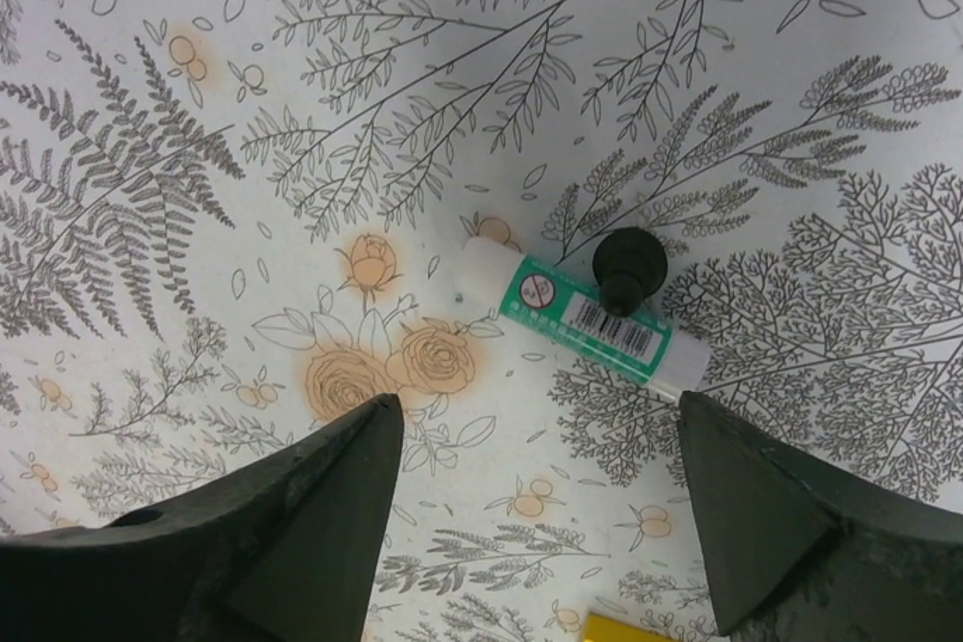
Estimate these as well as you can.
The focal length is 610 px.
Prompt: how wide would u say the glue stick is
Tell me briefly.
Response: The true width of the glue stick is 0.018m.

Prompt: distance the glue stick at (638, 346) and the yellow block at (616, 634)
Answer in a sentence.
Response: A straight line from the glue stick at (638, 346) to the yellow block at (616, 634) would be 0.138m long.

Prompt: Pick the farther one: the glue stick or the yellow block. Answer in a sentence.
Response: Between the glue stick and the yellow block, the one lying at greater depth is the yellow block.

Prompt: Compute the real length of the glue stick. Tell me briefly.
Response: In real life, the glue stick is about 0.077m long.

